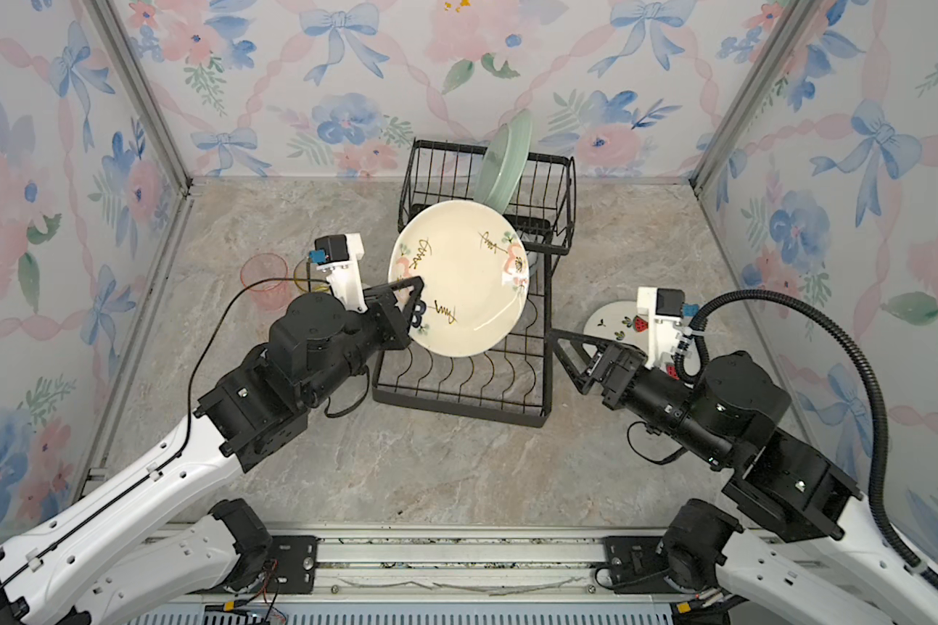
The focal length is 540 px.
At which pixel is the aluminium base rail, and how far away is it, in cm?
(552, 586), 73.9 cm
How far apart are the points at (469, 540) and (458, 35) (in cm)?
84.1
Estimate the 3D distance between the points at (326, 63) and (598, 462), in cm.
84.8
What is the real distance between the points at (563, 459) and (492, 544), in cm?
16.7
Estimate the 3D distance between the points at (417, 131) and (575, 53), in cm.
35.3
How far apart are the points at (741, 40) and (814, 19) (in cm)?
11.1
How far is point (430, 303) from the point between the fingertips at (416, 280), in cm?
3.4
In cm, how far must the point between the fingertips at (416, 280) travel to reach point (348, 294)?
11.1
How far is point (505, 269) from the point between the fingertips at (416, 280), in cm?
12.5
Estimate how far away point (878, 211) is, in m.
0.794
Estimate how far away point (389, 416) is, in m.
0.889
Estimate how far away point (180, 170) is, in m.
1.220
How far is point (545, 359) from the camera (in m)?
0.926
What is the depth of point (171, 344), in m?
0.974
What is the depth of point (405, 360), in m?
0.944
